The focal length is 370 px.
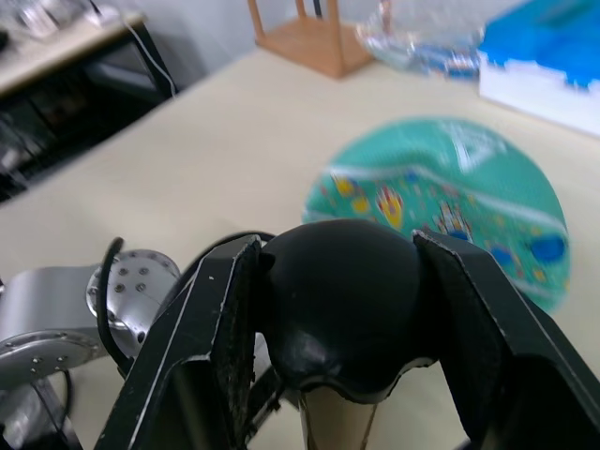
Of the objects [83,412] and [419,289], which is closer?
[419,289]

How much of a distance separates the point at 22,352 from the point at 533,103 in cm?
55.1

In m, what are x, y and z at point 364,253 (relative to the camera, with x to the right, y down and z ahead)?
(0.014, 0.007, 0.082)

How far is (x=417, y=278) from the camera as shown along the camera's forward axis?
0.079 metres

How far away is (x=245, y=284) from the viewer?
7.6 centimetres

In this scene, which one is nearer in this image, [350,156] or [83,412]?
[350,156]

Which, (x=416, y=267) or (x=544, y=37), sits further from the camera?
(x=544, y=37)

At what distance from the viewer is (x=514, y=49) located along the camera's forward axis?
430mm

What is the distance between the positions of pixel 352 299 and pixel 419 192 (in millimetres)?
191

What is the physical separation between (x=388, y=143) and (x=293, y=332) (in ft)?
0.664

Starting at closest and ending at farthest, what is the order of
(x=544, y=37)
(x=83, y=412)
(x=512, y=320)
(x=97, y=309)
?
(x=512, y=320) → (x=97, y=309) → (x=83, y=412) → (x=544, y=37)

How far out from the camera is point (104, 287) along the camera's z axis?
0.740ft

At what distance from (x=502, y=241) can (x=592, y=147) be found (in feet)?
0.879

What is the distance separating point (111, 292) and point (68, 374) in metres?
0.198

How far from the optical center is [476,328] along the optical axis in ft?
0.207

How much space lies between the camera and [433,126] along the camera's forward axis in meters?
0.239

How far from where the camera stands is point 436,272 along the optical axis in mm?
80

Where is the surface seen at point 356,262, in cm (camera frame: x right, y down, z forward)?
(1.2, 0.9, 7.9)

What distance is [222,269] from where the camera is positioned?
7.1 centimetres

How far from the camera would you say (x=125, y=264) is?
0.245 m

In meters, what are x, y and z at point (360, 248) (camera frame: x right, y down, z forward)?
(0.013, 0.006, 0.083)

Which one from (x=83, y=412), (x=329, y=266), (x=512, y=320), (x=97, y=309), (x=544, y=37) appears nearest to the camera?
(x=512, y=320)

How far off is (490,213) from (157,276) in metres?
0.224
